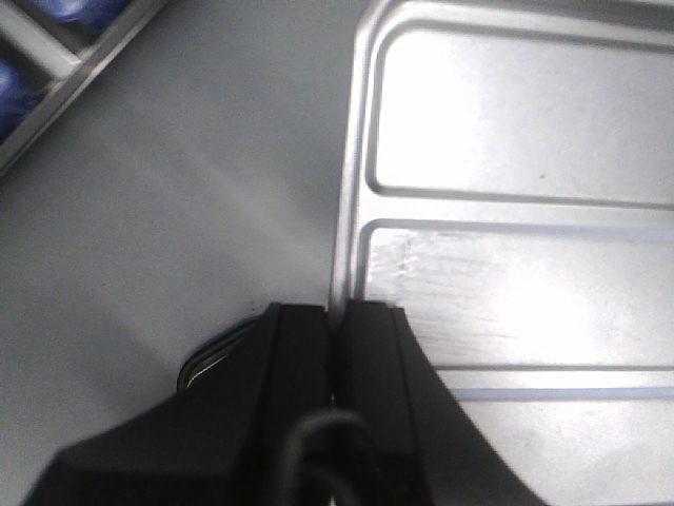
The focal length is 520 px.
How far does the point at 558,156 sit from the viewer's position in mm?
135

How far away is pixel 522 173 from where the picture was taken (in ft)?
0.442

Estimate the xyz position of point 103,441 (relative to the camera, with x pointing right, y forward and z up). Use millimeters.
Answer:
(-26, 62, -25)

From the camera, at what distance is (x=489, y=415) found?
146 mm

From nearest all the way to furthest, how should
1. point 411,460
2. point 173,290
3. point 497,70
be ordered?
1. point 411,460
2. point 497,70
3. point 173,290

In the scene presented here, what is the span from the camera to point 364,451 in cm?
7.2

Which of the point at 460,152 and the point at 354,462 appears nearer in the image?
the point at 354,462

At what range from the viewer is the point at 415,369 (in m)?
0.092

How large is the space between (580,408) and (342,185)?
94mm

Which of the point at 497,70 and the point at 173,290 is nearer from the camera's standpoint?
the point at 497,70

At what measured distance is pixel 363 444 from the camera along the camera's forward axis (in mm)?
72

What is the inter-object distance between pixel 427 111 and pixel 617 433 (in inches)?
4.28

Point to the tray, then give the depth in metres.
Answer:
(504, 264), 0.139 metres

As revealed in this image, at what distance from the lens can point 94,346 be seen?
3.079 feet

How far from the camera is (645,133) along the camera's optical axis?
0.136 m

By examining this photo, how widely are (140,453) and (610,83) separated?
13.5cm

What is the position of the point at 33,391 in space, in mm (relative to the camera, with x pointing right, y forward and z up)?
(-526, 939, -291)
